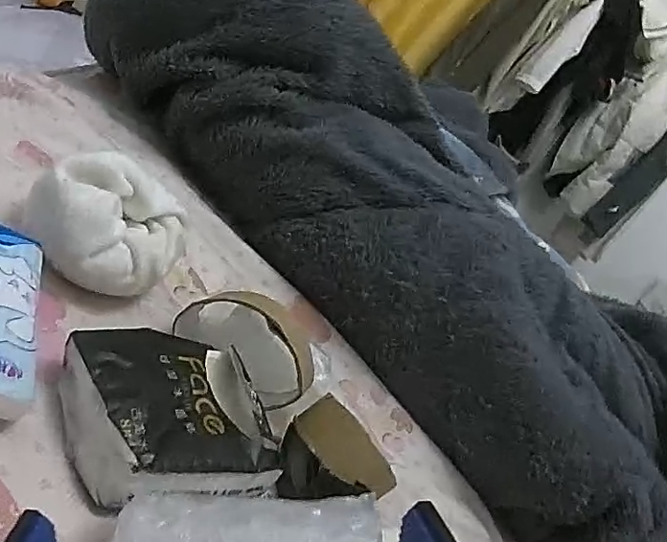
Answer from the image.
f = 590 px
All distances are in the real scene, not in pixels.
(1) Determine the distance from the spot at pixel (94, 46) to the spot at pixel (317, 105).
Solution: Somewhere around 7.6 inches.
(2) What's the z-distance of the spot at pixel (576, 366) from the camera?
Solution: Looks like 14.0 inches.
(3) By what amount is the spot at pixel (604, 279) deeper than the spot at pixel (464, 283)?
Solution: Roughly 79.5 inches.
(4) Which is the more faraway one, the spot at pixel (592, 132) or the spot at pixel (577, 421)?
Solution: The spot at pixel (592, 132) is further away.
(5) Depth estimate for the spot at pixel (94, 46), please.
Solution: It's about 16.1 inches away.
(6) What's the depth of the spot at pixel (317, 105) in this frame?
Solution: Around 14.1 inches.
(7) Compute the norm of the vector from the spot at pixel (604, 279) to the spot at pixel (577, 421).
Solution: Roughly 89.8 inches.
